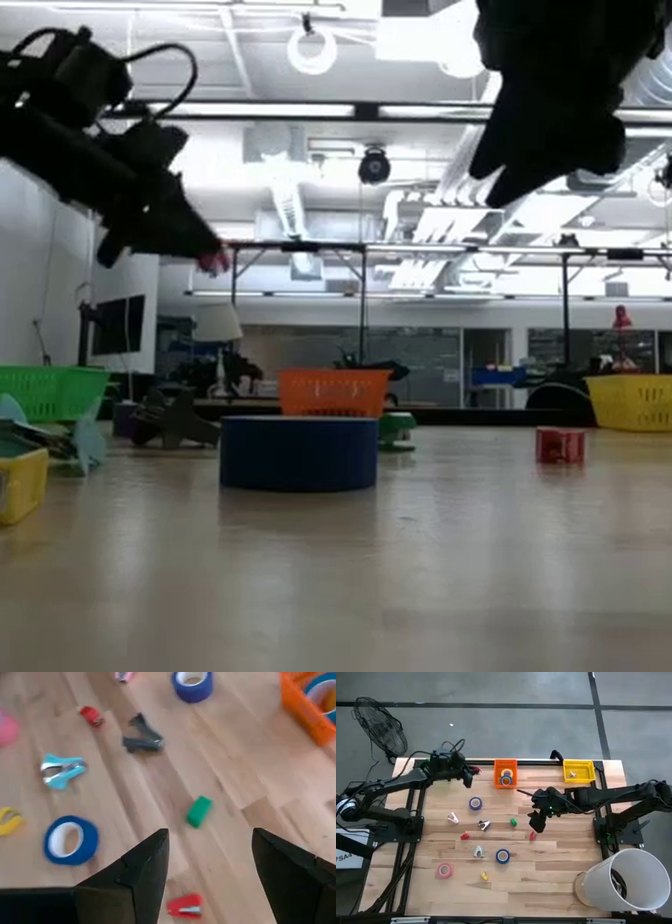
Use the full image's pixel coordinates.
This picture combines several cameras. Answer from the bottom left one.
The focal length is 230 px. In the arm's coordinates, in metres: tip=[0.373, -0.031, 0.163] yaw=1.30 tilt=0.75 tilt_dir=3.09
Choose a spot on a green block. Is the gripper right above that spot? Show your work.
Green block: pixel (200, 810)
Spot straight below the gripper: (230, 865)
Error right in the image ≈ -0.032 m
Error up in the image ≈ 0.062 m
Image right, in the arm's axes = (cos(yaw), sin(yaw)) = (cos(1.30), sin(1.30)) = (0.267, 0.964)
Image up, in the arm's axes = (-sin(yaw), cos(yaw)) = (-0.964, 0.267)
Move = error right * image right + error up * image up = -0.032 * (0.267, 0.964) + 0.062 * (-0.964, 0.267) = (-0.068, -0.014) m
New position = tip + move = (0.373, -0.031) + (-0.068, -0.014) = (0.305, -0.045) m
Length of the move = sqrt((-0.068)^2 + (-0.014)^2) = 0.069 m
Lined up (within 0.02 m)? 0.069 >= 0.02, so no
